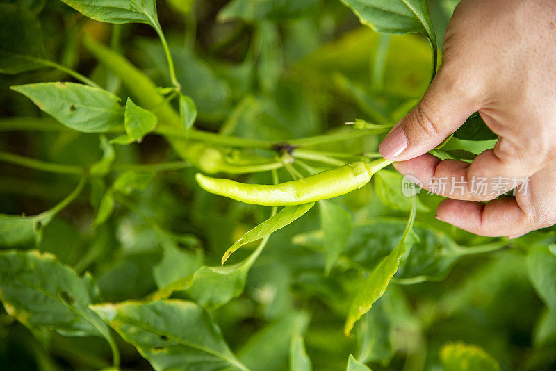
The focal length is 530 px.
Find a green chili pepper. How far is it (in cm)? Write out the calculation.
Location: (298, 186)
Edges: (202, 187), (391, 162)
Size in pixels = √((391 − 202)² + (187 − 162)²) = 191 px
Real size ≈ 8.0 cm
Distance = focal length × real size / size in pixels = 530 × 8.0 / 191 = 22.2 cm
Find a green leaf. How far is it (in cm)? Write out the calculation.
Location: (386, 240)
Edges: (294, 237), (500, 248)
Size in pixels = √((500 − 294)² + (248 − 237)²) = 206 px
Real size ≈ 11.5 cm
Distance = focal length × real size / size in pixels = 530 × 11.5 / 206 = 29.6 cm
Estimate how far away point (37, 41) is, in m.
0.278
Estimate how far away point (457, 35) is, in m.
0.224
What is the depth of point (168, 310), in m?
0.260
